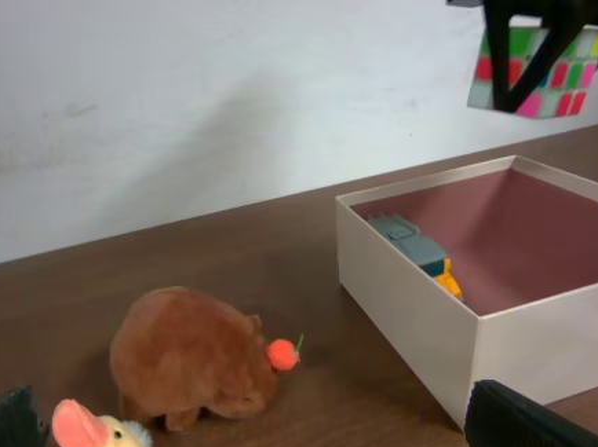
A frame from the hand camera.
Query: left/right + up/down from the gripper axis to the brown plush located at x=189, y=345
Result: Left: 1.7 inches, down: 4.2 inches.
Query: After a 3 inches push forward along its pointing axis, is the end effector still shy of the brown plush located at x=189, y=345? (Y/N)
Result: Y.
